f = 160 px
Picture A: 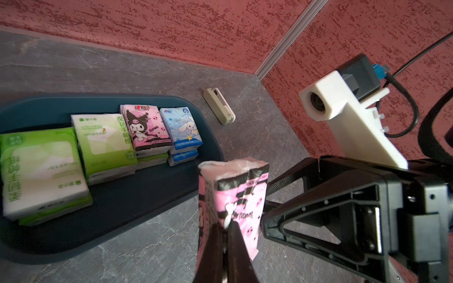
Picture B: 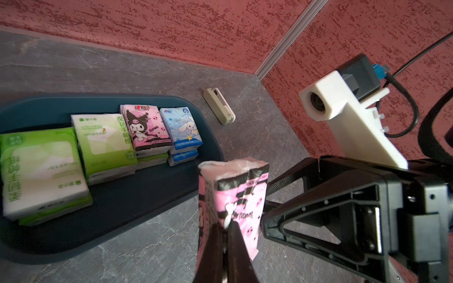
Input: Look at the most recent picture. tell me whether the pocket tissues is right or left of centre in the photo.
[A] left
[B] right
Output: [A]
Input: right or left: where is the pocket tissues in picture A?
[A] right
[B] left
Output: [B]
